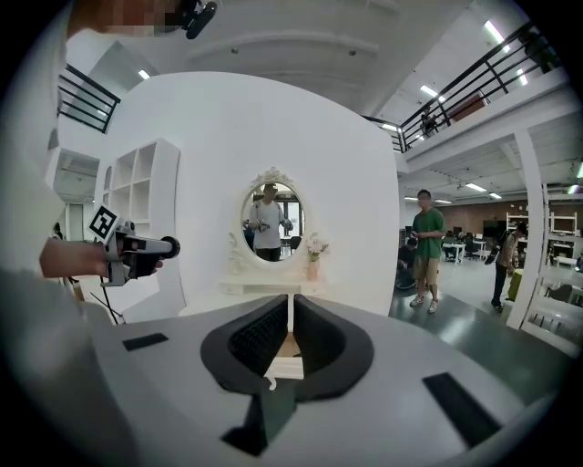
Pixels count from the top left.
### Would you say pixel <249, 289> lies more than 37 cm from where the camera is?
yes

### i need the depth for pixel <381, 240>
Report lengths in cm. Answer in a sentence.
The depth of pixel <381, 240> is 97.0 cm.

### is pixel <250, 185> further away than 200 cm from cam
no

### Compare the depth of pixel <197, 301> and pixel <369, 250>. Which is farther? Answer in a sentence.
Looking at pixel <197, 301> and pixel <369, 250>, the one further back is pixel <369, 250>.

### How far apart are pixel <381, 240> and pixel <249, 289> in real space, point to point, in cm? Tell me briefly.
Straight-line distance, pixel <381, 240> to pixel <249, 289>: 103.7 cm.

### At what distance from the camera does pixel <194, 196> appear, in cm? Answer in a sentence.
Looking through the camera, pixel <194, 196> is about 93.7 cm away.

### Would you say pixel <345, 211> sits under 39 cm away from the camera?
no

